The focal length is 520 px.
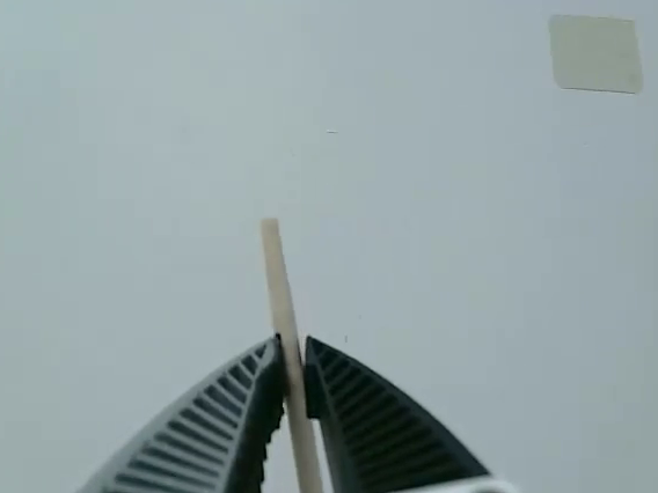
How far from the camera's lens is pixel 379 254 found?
31.3cm

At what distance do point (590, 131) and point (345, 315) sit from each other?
205mm

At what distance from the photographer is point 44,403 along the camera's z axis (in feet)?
0.912

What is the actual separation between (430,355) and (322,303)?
69 millimetres

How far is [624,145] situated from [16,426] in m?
0.399

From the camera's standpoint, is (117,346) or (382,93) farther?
(382,93)

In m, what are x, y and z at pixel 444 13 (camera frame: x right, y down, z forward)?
(0.079, -0.160, 0.361)

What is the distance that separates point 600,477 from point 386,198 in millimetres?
200

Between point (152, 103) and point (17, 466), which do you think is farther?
point (152, 103)

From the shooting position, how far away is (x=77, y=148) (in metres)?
0.317

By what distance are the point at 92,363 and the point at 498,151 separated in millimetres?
274

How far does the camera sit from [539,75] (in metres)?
0.354

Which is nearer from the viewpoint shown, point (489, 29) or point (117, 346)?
point (117, 346)

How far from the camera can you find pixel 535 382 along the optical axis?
0.300 m

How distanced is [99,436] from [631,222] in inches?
13.30

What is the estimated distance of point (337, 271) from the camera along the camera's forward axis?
0.309 metres

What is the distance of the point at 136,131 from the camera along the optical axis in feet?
1.057

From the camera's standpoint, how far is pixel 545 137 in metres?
0.342

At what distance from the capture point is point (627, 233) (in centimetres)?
32.9

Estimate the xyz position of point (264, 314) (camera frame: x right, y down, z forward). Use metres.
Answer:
(-0.037, 0.039, 0.299)

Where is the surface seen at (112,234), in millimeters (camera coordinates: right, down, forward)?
(-125, -7, 305)
